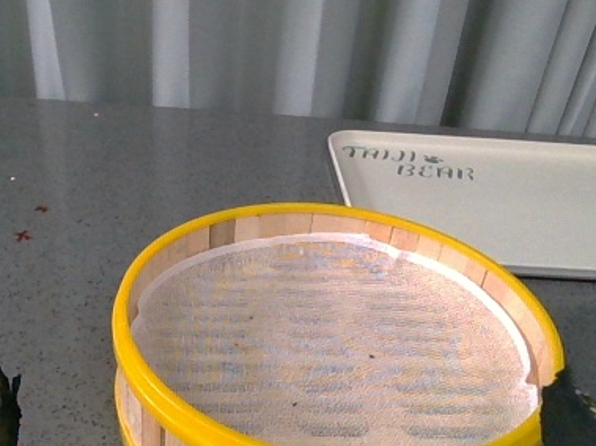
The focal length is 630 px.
> Compared with the spot at pixel (x=140, y=437), is the spot at pixel (x=71, y=87) closer to the camera? Answer yes or no.
No
> Tell me how far into the scene the spot at pixel (x=203, y=346) sits, measured from the camera. (Unit: millimeters) No need to be exact. Leave out the unit.
333
> Work out how far the spot at pixel (x=338, y=187) is from the camera's viewpoint. (Unit: millimeters) No need to be exact. Leave out the unit.
589
> Of the two, the spot at pixel (x=283, y=267) and the spot at pixel (x=161, y=443), which one is farther back?
spot at pixel (x=283, y=267)
